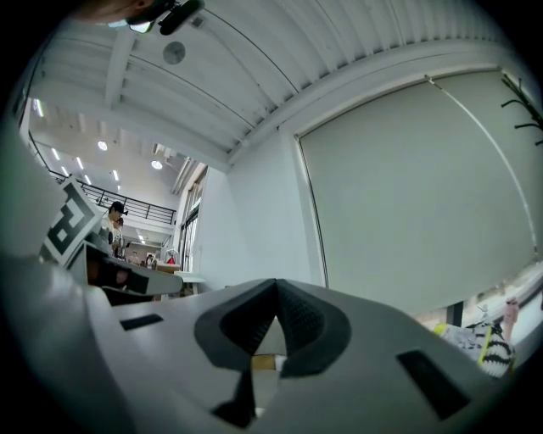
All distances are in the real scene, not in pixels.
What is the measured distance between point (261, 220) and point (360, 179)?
880 millimetres

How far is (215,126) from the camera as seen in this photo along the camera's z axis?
1.423m

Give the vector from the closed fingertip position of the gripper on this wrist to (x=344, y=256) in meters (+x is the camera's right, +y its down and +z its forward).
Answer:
(0.486, 0.216, 0.696)

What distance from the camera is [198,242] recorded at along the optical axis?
2219 mm

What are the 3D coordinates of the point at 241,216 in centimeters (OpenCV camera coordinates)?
(-37.5, -1.0, 138.1)

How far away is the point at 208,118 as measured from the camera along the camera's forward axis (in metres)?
1.288

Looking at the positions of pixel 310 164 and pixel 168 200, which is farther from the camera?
pixel 168 200

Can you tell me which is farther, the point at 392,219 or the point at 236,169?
the point at 236,169

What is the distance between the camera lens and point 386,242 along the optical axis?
25.51 inches

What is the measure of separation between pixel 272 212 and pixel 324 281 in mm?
681

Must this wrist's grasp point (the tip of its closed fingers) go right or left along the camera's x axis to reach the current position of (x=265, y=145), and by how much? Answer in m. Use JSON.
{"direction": "left", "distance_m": 0.108}

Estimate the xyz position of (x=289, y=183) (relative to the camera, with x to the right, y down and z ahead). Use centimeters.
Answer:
(11.6, -27.6, 101.2)

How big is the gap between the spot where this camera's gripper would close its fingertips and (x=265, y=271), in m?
0.951

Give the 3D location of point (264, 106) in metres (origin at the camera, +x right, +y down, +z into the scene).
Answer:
(-0.135, -1.342, 1.254)

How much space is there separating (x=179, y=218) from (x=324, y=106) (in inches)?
243.34

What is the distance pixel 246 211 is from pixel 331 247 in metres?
0.902

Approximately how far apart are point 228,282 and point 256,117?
6.622 ft

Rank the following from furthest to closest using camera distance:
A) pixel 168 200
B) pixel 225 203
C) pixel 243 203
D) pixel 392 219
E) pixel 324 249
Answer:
1. pixel 168 200
2. pixel 225 203
3. pixel 243 203
4. pixel 324 249
5. pixel 392 219

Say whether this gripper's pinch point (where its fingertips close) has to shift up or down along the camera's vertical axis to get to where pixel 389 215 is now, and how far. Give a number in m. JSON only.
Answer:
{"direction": "up", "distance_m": 0.065}

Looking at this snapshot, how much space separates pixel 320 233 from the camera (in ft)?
3.152

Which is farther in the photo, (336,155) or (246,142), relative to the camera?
(246,142)

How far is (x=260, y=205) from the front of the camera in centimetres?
121.7

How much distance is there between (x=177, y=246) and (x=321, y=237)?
18.659 feet

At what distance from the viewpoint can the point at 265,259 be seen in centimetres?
101.0

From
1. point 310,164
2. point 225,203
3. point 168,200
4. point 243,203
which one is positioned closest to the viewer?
point 310,164

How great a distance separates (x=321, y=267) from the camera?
2.863 ft

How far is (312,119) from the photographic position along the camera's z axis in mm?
1131
